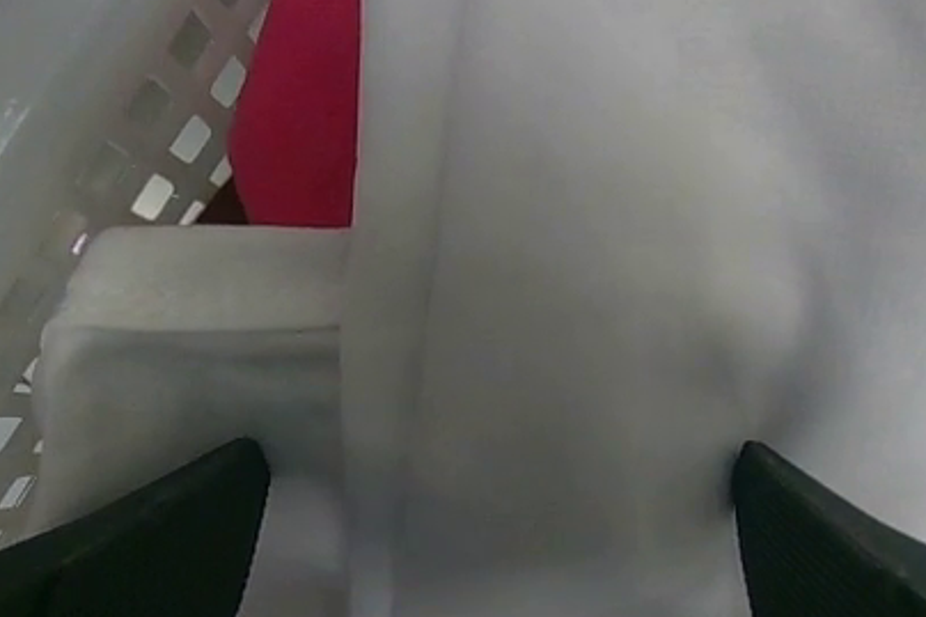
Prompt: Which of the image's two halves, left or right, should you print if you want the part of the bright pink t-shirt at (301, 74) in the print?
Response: left

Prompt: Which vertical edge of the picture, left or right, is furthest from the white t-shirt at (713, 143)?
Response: left

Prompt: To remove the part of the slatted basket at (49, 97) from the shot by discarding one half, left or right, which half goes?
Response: left

